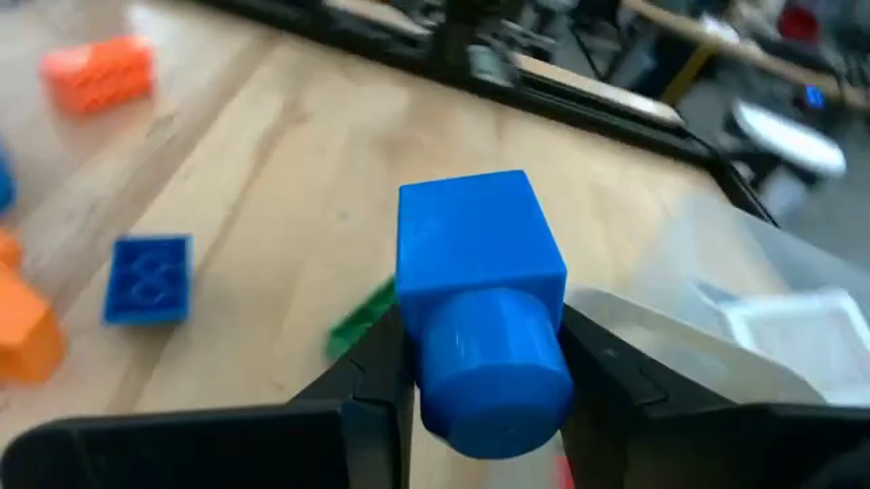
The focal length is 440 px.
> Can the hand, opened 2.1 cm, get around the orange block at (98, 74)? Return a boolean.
False
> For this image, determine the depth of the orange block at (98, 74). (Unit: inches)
11.0 in
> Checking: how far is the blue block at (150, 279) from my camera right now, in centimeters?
20.2 cm
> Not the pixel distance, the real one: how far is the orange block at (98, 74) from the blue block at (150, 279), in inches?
6.7 in
